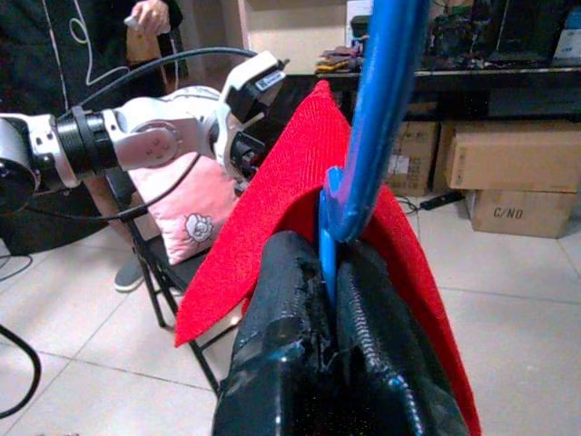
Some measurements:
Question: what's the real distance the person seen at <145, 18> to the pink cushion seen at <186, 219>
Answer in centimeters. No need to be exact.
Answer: 52 cm

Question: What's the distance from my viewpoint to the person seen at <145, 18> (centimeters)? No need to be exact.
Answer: Roughly 92 cm.

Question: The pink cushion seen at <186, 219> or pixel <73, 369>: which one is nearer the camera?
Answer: Looks like the pink cushion seen at <186, 219>.

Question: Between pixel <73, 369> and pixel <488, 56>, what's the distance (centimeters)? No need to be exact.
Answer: roughly 168 cm

